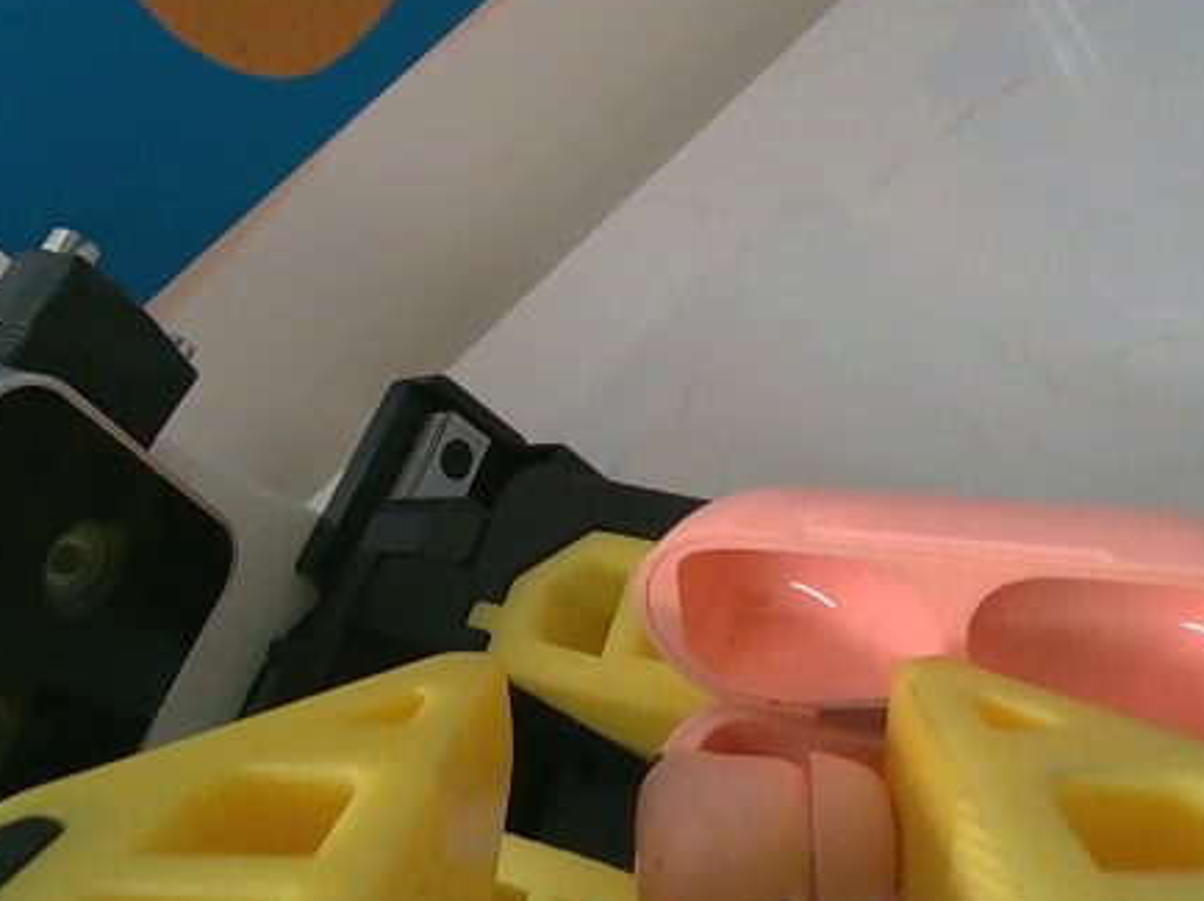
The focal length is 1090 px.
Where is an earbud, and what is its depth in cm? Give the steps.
Location: (750, 844)
Endpoints: (639, 856), (897, 856)
Span in the image = 897 - 639 = 258 px
Actual span ≈ 2.1 cm
Distance = focal length · actual span / span in the image = 1090 · 2.1 / 258 = 8.9 cm
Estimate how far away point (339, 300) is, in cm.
66.3
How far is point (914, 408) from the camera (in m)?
0.397
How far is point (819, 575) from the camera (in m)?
0.099
